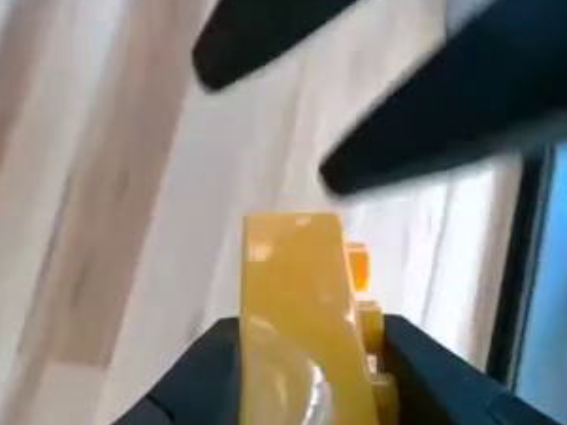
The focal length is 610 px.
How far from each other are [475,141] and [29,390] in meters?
0.203

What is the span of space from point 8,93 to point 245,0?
0.165 m

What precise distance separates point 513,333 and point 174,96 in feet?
1.096

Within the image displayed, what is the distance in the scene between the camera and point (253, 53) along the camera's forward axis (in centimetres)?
11.2

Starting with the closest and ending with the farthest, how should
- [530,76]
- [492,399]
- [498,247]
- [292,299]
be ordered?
[492,399] < [292,299] < [530,76] < [498,247]

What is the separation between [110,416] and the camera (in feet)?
0.886

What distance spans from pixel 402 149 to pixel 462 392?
0.083 metres

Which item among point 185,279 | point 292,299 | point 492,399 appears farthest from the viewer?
point 185,279

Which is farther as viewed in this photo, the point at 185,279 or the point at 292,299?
the point at 185,279

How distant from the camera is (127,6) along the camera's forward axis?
0.912 ft

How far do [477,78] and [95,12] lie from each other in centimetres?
18.4

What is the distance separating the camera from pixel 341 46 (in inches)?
14.78

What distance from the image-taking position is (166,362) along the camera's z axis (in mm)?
291

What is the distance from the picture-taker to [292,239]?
0.383 feet

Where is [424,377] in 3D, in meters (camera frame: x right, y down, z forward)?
(0.018, 0.022, 0.081)

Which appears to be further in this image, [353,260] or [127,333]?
[127,333]

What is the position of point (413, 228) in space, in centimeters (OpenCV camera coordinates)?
(8.8, 1.1, 42.4)

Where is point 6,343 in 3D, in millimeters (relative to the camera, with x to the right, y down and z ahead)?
(-113, 53, 239)

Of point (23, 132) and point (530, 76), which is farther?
point (23, 132)

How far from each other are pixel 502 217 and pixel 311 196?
21.5cm

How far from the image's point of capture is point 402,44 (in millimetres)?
415

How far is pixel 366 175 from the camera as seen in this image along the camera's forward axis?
152 millimetres

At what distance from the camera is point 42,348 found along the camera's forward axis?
0.249 meters
